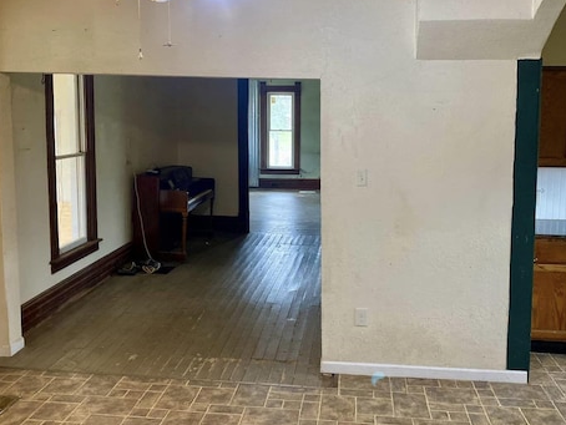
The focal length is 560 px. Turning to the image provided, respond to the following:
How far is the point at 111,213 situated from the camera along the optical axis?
5.76 meters

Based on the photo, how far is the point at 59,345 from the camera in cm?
408

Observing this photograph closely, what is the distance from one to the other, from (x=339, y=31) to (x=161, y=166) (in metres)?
4.40

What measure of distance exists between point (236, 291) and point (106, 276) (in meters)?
1.36

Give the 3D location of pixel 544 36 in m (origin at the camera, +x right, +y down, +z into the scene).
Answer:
(1.45, -0.98, 3.05)

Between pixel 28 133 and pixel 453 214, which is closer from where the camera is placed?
pixel 453 214

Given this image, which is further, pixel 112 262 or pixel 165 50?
pixel 112 262

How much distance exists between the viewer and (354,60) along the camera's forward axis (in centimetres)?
336

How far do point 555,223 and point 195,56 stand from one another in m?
2.83

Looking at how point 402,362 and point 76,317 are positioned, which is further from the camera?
point 76,317

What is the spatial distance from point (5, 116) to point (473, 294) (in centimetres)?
323

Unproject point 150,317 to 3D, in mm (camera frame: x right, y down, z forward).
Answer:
(-1091, 859, 4665)

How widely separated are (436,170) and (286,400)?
1.65m

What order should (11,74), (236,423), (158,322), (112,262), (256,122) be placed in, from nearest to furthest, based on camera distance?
(236,423)
(11,74)
(158,322)
(112,262)
(256,122)

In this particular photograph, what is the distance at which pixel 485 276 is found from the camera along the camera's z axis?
3.48 m

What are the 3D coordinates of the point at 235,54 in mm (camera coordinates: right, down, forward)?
(-295, -975, 3411)

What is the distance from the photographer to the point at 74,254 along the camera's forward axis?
5004mm

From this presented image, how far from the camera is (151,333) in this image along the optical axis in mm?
4326

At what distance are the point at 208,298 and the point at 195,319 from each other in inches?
21.0

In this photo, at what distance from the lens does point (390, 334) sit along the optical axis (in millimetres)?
3595

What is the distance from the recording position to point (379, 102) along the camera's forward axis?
3391mm

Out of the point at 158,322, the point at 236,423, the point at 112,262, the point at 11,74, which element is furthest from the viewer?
the point at 112,262

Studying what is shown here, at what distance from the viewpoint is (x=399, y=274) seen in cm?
354
